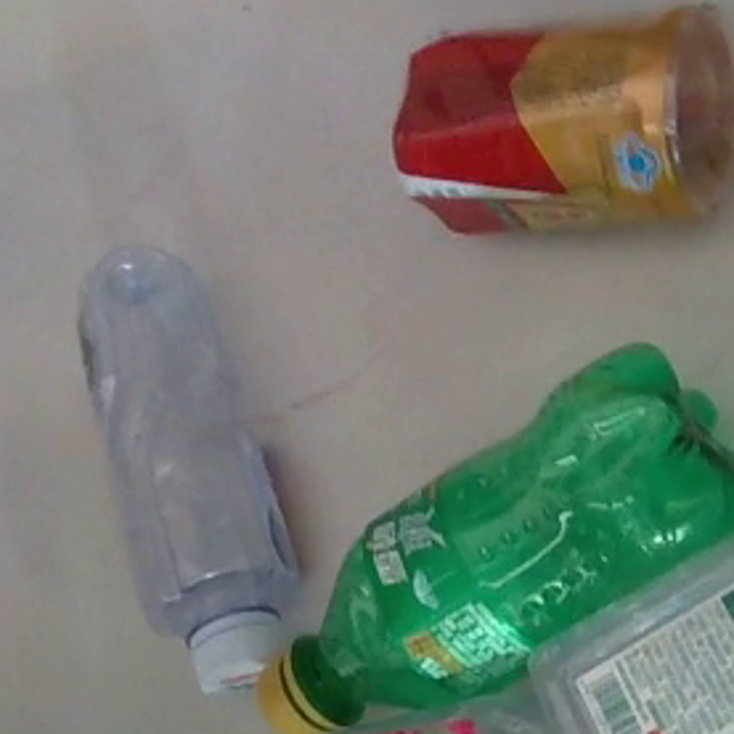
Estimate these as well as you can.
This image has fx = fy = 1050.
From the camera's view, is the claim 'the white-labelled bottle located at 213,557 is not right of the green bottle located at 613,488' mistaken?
no

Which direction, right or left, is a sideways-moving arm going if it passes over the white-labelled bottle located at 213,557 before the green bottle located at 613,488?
right

